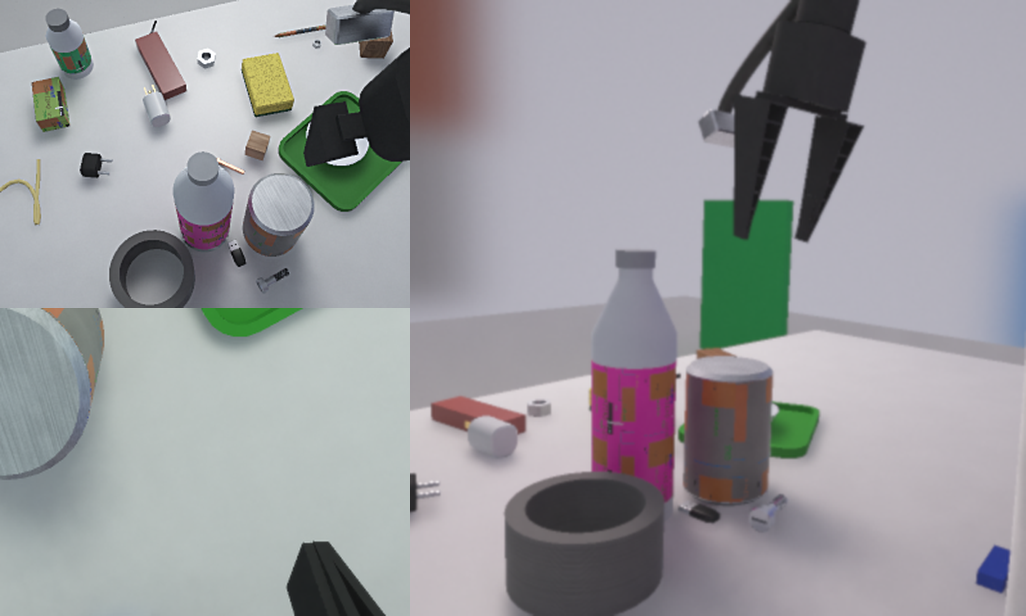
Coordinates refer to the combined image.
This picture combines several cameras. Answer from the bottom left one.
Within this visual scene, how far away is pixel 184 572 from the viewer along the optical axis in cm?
36.9

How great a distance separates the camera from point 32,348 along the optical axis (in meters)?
0.186

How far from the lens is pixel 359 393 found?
12.93 inches

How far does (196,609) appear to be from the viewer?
38.4 centimetres

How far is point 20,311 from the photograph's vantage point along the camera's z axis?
0.180m

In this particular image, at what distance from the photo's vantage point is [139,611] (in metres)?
0.379
